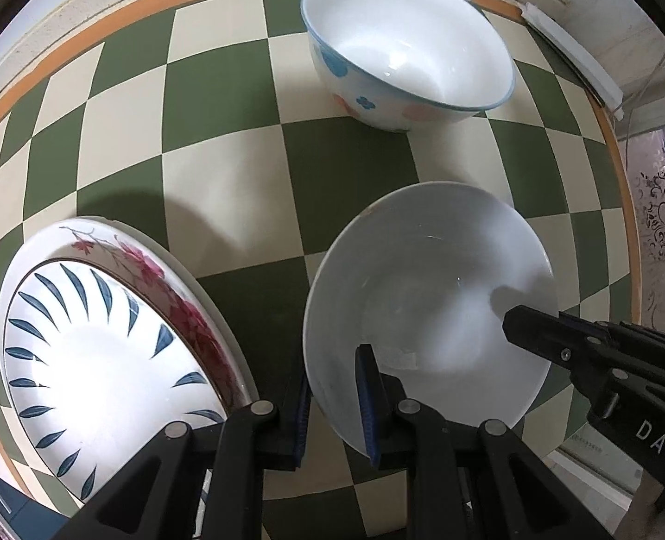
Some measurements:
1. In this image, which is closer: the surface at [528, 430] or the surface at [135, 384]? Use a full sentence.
Of the surface at [528, 430] and the surface at [135, 384], the camera is closer to the surface at [135, 384].
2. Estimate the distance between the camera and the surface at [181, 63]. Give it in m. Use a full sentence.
In camera coordinates, the surface at [181, 63] has a depth of 0.140 m.
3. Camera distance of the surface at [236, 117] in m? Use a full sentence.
Judging by eye, the surface at [236, 117] is 0.147 m from the camera.
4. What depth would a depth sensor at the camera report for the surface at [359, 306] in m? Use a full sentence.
The depth at the surface at [359, 306] is 0.151 m.
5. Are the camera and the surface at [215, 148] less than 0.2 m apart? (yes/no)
Yes
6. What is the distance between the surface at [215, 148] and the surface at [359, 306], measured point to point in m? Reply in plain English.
Straight-line distance, the surface at [215, 148] to the surface at [359, 306]: 0.123 m.
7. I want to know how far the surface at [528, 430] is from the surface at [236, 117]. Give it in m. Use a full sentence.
As the crow flies, the surface at [528, 430] to the surface at [236, 117] is 0.324 m.
